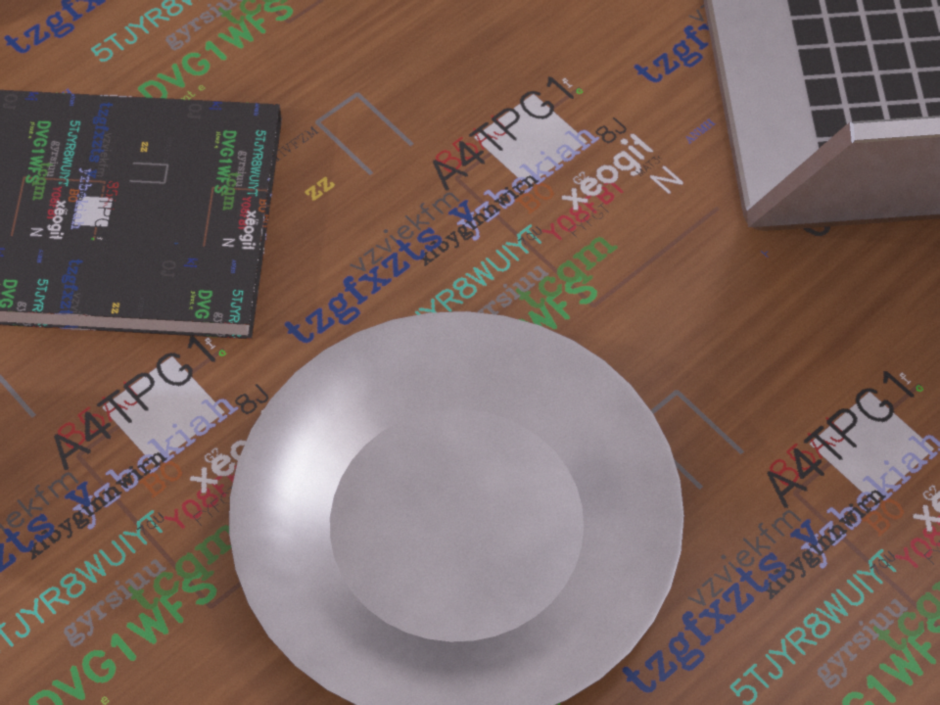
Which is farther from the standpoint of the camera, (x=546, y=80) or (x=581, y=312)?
(x=546, y=80)

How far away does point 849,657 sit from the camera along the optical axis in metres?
0.817

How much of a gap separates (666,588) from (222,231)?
27.2cm

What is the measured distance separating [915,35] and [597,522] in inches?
12.39

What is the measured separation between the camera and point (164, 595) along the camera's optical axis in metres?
0.831

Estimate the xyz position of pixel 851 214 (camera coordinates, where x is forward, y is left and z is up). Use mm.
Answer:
(900, -179, 65)

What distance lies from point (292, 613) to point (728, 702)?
0.617ft

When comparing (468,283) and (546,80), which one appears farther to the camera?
(546,80)

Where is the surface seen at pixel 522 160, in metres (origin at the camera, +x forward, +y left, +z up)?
(0.945, -0.026, 0.095)

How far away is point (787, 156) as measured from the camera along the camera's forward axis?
931 mm

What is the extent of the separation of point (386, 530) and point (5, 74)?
322 mm

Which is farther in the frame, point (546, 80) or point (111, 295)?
point (546, 80)

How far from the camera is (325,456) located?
85.5 cm

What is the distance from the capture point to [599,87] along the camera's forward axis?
96.7 cm

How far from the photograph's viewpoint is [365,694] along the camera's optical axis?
790 millimetres

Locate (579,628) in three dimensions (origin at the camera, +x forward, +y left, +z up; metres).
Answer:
(0.812, -0.046, -0.117)

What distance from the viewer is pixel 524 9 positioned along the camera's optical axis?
0.992 metres

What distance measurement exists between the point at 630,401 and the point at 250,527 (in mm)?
177

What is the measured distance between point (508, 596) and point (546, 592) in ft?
0.054

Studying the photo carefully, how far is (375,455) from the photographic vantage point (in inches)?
33.86

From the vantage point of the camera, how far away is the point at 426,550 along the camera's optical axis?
837 millimetres
